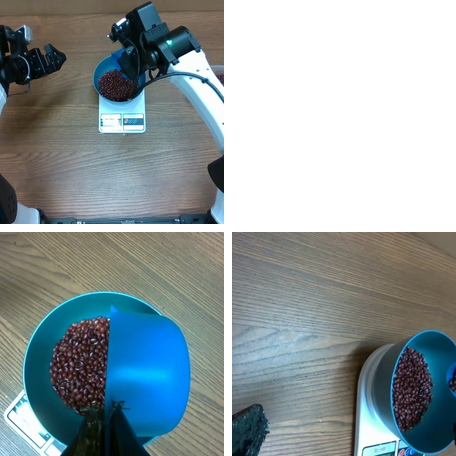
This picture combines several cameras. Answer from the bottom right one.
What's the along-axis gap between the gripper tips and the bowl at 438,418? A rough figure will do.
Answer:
17 centimetres.
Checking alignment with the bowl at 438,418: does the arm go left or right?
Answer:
Right.
